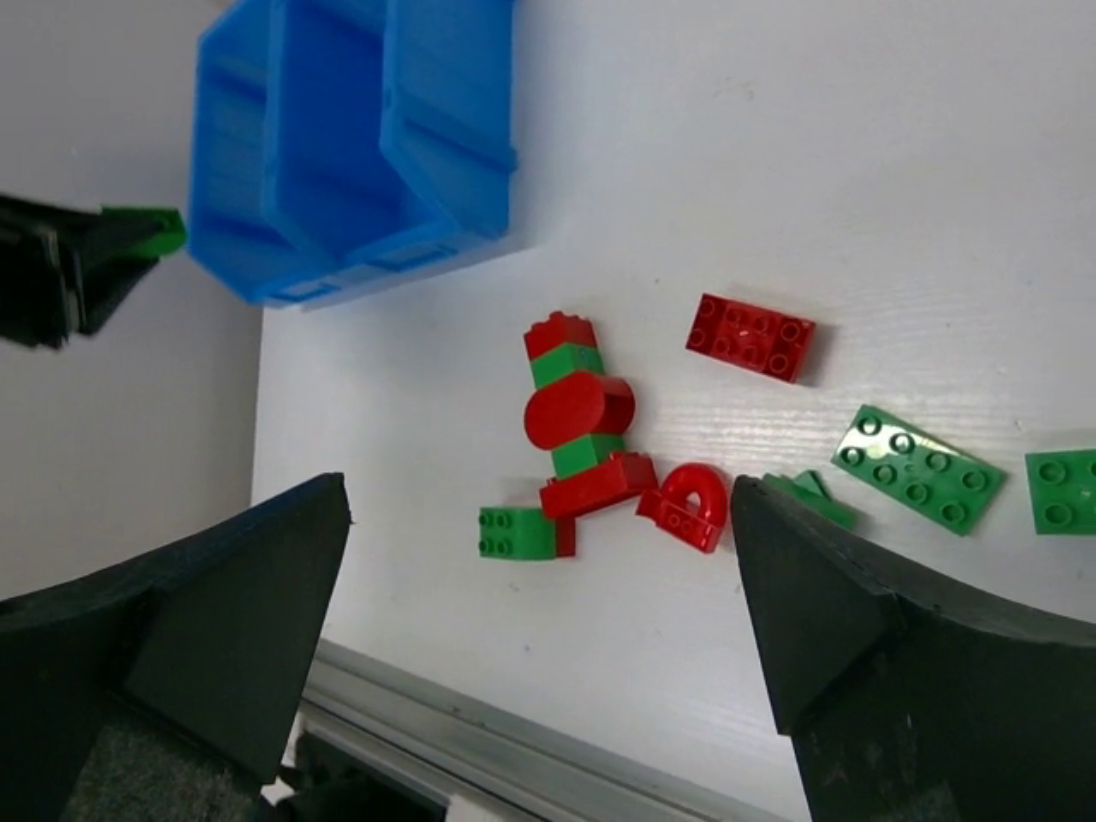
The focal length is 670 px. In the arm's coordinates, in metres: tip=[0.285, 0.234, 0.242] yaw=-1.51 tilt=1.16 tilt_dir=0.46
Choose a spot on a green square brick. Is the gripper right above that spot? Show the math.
Green square brick: pixel (1059, 475)
Spot straight below the gripper: (873, 497)
Gap right in the image: about 0.074 m
Gap up in the image: about 0.008 m
Image right, in the arm's axes = (cos(yaw), sin(yaw)) = (cos(-1.51), sin(-1.51)) = (0.061, -0.998)
Image up, in the arm's axes = (-sin(yaw), cos(yaw)) = (0.998, 0.061)
Move = gap right * image right + gap up * image up = 0.074 * (0.061, -0.998) + 0.008 * (0.998, 0.061) = (0.012, -0.073) m
Target = tip + move = (0.285, 0.234) + (0.012, -0.073) = (0.297, 0.161) m
Length of the move = sqrt(0.012^2 + (-0.073)^2) = 0.074 m
Lined up (within 0.02 m)? 0.074 >= 0.02, so no
